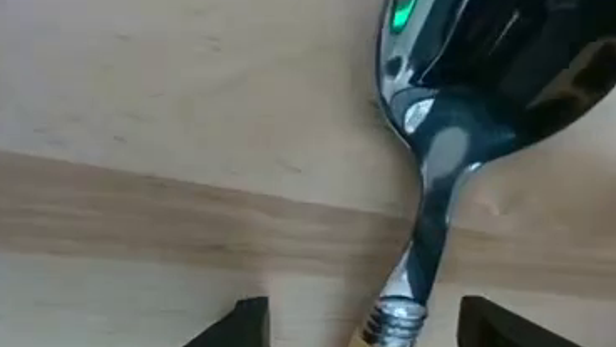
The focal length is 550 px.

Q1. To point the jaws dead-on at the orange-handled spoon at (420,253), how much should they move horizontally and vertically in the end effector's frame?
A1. right 0.7 cm / up 1.7 cm

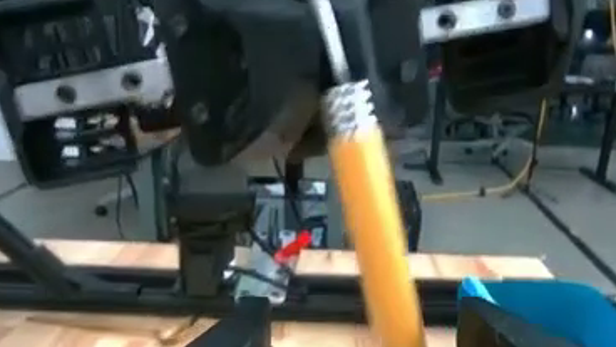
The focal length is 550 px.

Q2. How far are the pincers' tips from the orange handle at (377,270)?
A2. 1.2 cm

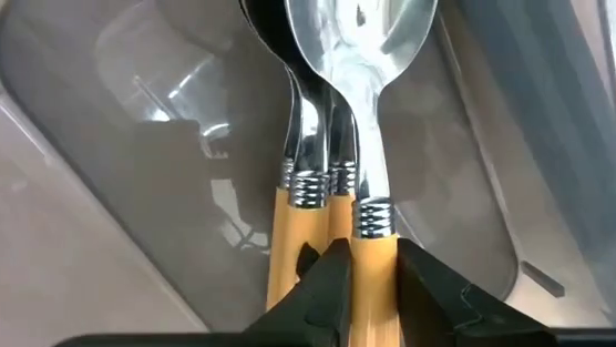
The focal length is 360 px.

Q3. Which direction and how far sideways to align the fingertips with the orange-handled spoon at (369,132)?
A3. left 0.4 cm

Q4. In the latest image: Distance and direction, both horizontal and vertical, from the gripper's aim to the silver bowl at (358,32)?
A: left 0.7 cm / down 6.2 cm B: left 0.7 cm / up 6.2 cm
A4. B

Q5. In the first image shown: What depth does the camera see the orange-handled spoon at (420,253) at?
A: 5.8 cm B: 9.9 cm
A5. B

